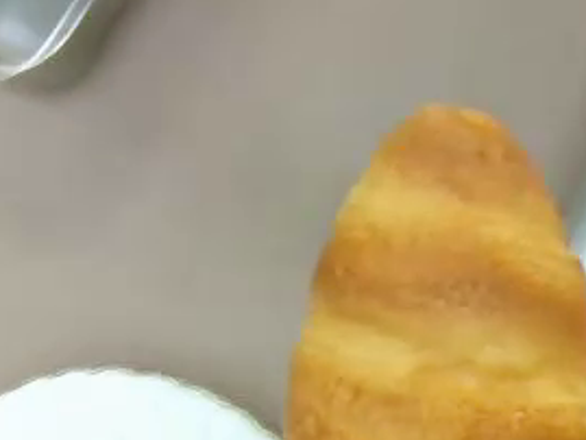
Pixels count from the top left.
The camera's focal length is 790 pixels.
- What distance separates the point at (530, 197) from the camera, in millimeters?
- 110 millimeters.
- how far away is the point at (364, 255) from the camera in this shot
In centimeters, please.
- 10.8 centimeters.
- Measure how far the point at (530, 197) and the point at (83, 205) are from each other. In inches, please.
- 10.9 inches.
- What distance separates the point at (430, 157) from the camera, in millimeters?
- 111 millimeters.
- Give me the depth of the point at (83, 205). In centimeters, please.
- 35.4 centimeters.
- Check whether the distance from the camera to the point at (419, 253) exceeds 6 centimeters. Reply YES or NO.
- YES.
